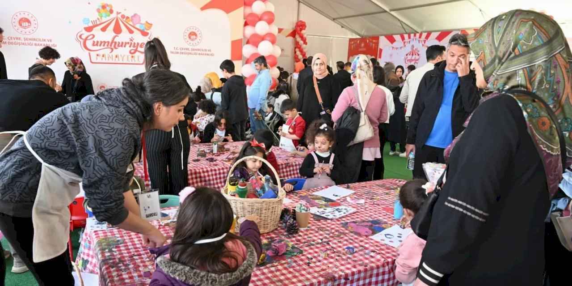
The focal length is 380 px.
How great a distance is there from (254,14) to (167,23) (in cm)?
185

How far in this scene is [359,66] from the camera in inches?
134

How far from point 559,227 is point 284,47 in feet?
37.2

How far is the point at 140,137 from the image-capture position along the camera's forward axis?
136 cm

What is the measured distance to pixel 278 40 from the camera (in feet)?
40.3

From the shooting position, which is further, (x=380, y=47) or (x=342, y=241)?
(x=380, y=47)

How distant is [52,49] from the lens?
4.62m

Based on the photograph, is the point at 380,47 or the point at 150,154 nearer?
the point at 150,154

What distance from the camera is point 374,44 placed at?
11836 mm

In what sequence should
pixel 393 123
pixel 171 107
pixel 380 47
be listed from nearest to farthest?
1. pixel 171 107
2. pixel 393 123
3. pixel 380 47

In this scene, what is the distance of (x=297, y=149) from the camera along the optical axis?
4.08m

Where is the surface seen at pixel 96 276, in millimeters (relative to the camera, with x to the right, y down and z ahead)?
(-833, 587, 1682)

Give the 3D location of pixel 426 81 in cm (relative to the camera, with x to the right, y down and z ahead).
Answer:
(113, -50, 308)

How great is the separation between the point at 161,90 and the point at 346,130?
223 cm

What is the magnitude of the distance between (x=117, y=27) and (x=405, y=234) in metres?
7.20

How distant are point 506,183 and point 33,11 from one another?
7978 mm

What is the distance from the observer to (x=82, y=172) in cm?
138

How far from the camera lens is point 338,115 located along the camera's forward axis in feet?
11.6

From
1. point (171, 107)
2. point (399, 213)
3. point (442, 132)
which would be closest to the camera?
point (171, 107)

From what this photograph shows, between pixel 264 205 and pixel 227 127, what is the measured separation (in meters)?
2.98

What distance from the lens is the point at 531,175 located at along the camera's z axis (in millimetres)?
1033

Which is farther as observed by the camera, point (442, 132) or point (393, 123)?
point (393, 123)

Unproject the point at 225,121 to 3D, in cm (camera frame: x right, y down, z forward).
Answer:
(-72, -25, 457)
